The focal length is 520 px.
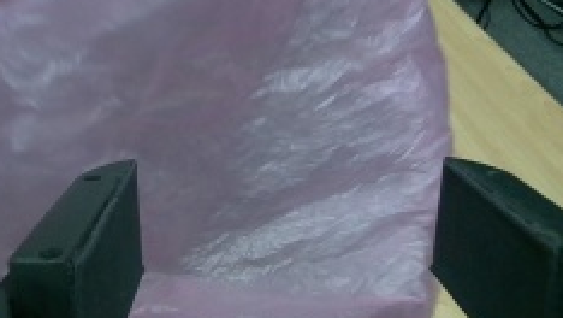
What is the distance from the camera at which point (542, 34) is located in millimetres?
1800

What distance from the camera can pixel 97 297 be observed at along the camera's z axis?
0.239 feet

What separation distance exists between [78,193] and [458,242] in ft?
0.218

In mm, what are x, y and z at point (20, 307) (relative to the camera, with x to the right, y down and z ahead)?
(-34, 19, 65)

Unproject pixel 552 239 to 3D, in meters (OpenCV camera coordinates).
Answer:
(0.036, 0.011, 0.072)

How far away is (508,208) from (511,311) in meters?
0.015

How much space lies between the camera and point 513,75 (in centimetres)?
51.2

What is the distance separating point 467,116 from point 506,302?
406 millimetres

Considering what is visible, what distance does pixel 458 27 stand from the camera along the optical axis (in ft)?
1.759

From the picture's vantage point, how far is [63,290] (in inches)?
2.56

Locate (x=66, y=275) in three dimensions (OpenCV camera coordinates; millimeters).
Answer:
(-27, 15, 65)

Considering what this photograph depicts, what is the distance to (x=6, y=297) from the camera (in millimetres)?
63

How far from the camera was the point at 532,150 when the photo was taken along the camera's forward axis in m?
0.460

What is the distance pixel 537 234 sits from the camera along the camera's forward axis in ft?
0.242

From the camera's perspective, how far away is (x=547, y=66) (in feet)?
5.600
